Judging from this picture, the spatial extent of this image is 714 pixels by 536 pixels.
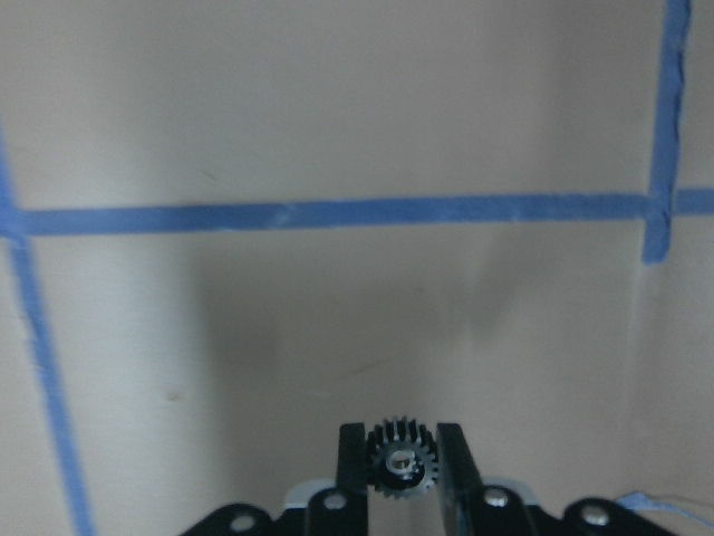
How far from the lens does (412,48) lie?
0.18m

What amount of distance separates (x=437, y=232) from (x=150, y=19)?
0.411 ft

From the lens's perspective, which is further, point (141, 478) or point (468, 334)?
point (141, 478)

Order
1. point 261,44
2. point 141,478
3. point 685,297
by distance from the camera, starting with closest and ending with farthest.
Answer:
point 261,44
point 685,297
point 141,478

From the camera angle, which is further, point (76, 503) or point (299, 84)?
point (76, 503)

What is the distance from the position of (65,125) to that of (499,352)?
0.604ft

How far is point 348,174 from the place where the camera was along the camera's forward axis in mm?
189

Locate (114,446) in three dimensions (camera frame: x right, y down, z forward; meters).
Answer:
(-0.105, 0.075, 0.221)

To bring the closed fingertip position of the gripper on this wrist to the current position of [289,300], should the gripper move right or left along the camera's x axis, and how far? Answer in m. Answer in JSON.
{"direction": "left", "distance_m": 0.040}

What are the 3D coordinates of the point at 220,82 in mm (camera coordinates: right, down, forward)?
(-49, -66, 182)

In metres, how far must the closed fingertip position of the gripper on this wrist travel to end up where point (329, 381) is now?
0.06

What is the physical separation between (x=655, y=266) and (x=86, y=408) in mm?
235

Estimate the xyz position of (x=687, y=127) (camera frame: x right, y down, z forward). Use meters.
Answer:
(0.116, -0.050, 0.183)

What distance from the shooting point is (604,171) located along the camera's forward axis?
187 mm

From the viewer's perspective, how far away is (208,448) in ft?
0.72

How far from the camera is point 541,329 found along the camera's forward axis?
204 millimetres

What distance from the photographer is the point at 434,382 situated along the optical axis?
0.21 metres

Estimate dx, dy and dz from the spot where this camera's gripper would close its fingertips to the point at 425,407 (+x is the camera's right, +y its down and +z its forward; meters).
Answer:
(0.015, -0.001, 0.053)

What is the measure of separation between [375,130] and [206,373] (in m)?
0.12

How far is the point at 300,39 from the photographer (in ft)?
0.58

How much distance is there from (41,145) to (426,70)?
0.14m

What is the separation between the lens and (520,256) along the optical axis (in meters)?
0.20

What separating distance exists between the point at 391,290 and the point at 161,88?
0.11m

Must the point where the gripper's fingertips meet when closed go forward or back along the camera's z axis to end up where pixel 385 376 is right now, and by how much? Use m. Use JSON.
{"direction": "forward", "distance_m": 0.050}

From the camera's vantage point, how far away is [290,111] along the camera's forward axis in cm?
18.4

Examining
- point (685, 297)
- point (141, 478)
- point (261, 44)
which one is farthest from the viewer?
point (141, 478)
